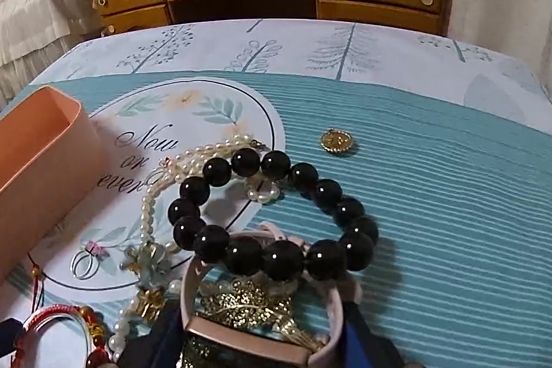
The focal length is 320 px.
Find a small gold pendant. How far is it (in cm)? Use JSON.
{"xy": [337, 140], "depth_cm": 18.1}
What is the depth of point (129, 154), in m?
0.209
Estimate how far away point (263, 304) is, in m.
0.123
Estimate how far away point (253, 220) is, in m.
0.161
